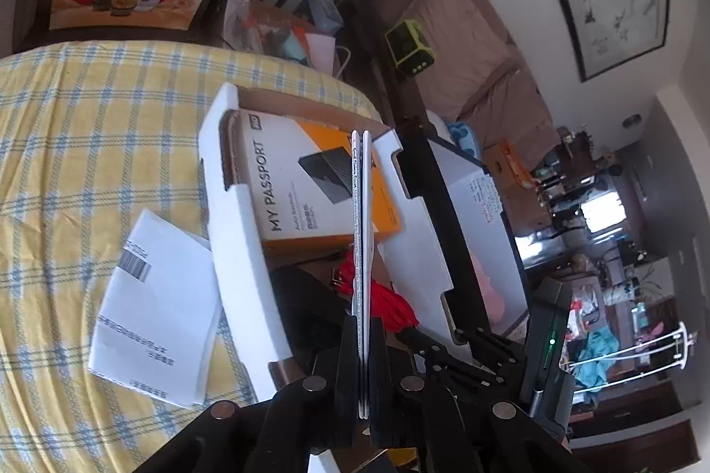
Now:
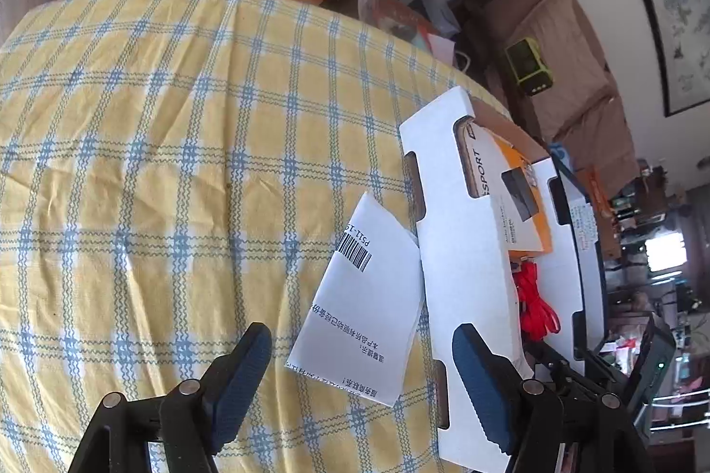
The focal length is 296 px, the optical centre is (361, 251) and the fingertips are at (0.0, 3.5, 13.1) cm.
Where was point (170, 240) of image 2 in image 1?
[10, 275]
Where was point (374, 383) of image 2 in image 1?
[163, 386]
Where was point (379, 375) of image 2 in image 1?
[170, 378]
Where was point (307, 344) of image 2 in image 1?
[98, 351]
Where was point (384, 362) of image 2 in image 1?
[175, 365]
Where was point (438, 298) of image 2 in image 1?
[227, 299]
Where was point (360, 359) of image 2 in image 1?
[148, 363]
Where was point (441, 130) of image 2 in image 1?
[213, 129]
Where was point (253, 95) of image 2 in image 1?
[66, 143]
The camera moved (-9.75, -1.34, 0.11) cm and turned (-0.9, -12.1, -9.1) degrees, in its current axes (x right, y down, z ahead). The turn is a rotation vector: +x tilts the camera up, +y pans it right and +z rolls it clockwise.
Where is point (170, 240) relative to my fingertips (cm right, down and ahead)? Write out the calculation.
In image 1: (10, 275)
Lens distortion: too large to triangulate
Depth by eye ≈ 11.2 cm
Right of the camera ≈ -8.6 cm
Down from the camera ≈ -0.5 cm
Offset = (right, down, depth) - fingertips = (-8.6, -0.5, 11.2) - (0.0, 3.5, 13.1) = (-8.6, -4.0, -1.9) cm
Between the fingers? no
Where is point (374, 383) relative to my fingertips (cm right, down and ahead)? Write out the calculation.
In image 1: (163, 386)
Lens distortion: too large to triangulate
Depth by eye ≈ 14.4 cm
Right of the camera ≈ 0.6 cm
Down from the camera ≈ 7.0 cm
Offset = (right, down, depth) - fingertips = (0.6, 7.0, 14.4) - (0.0, 3.5, 13.1) = (0.6, 3.5, 1.3) cm
Between the fingers? no
